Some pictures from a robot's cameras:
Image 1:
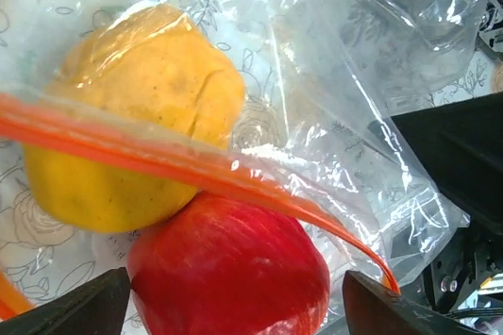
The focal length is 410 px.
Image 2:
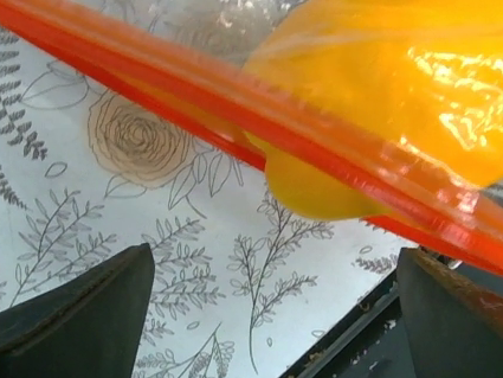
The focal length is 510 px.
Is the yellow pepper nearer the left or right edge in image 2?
Right.

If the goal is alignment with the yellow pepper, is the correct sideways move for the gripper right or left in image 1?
Left.

